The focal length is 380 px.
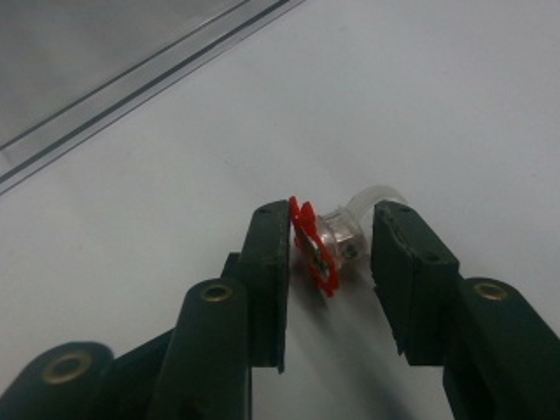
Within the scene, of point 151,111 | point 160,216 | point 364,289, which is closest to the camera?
point 364,289

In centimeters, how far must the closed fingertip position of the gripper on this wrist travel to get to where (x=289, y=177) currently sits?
2.4

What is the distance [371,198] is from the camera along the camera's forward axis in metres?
0.118

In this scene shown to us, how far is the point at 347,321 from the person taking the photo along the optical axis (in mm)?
103

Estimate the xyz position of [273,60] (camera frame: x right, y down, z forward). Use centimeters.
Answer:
(-0.2, -5.9, 15.0)

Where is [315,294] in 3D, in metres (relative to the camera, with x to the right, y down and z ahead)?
(0.010, 0.024, 0.106)

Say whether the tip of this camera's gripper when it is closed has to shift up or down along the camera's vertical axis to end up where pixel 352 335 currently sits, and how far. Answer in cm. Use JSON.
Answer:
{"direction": "down", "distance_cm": 2.7}

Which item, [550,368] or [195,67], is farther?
[195,67]

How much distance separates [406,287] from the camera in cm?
7.2

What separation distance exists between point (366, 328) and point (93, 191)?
9.9cm

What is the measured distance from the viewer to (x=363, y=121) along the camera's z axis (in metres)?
0.132

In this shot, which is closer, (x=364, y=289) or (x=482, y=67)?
(x=364, y=289)

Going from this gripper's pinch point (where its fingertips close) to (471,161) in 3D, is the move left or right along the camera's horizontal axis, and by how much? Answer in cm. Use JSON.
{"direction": "right", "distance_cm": 4.8}

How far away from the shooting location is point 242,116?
13.9 centimetres

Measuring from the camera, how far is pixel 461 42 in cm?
14.4

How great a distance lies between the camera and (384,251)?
0.084 meters

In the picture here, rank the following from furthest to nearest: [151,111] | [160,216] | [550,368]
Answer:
[151,111]
[160,216]
[550,368]

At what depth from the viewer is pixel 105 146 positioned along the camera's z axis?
13.9 centimetres

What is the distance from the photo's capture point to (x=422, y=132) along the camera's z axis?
128mm

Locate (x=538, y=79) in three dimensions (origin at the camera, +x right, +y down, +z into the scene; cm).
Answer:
(9.4, -4.7, 13.3)

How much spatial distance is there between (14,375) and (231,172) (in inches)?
3.29

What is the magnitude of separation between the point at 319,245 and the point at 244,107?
72 mm

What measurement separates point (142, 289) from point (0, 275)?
0.046 metres

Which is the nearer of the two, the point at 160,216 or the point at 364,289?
the point at 364,289

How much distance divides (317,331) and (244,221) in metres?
0.040

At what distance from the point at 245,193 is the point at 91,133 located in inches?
2.54

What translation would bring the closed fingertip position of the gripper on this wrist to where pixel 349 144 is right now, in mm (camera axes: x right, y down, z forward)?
(9, -29, 17)
